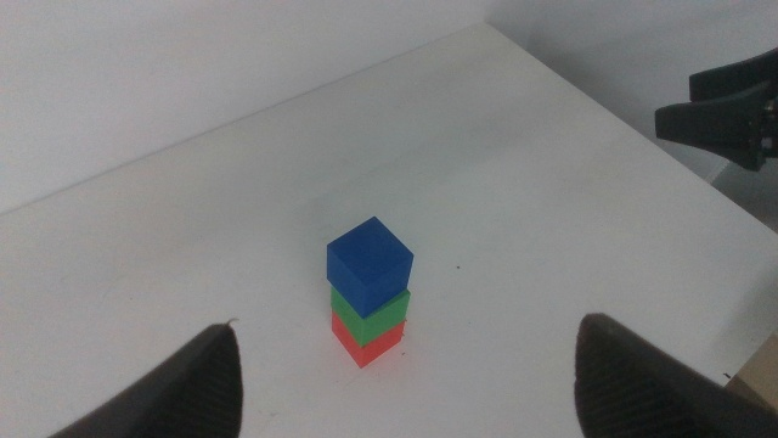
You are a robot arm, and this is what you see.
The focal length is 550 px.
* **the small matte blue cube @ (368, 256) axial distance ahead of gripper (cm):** 28.5
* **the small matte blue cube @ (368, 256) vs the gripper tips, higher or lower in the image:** higher
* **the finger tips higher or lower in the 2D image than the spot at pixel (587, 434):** higher
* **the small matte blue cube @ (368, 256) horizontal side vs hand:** left
